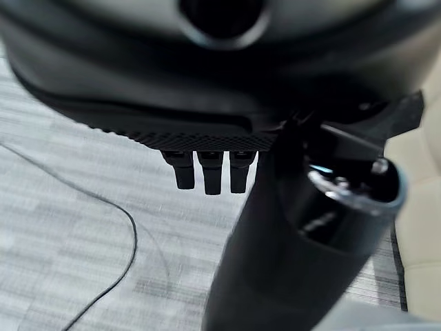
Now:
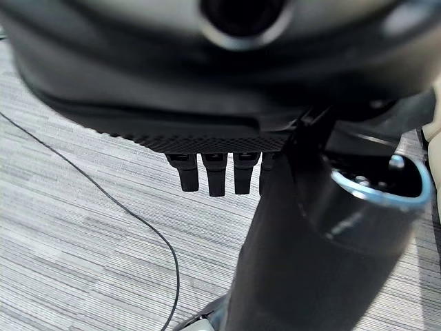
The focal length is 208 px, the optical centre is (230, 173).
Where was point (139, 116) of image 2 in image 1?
on the gripper
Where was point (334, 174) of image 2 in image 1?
moved
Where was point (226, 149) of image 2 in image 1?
on the gripper
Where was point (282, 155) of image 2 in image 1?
on the gripper
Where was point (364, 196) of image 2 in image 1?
moved
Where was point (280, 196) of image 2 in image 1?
on the gripper
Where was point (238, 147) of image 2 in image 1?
on the gripper
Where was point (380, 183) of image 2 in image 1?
on the gripper
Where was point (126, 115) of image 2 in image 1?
on the gripper
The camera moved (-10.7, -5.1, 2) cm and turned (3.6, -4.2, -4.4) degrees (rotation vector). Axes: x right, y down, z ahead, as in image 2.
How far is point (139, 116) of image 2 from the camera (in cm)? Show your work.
In image 1: it moves with the camera, so can't triangulate
Estimated depth ≈ 6.2 cm
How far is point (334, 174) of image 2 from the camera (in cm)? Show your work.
In image 1: it moved, so can't triangulate
Estimated depth ≈ 6.1 cm
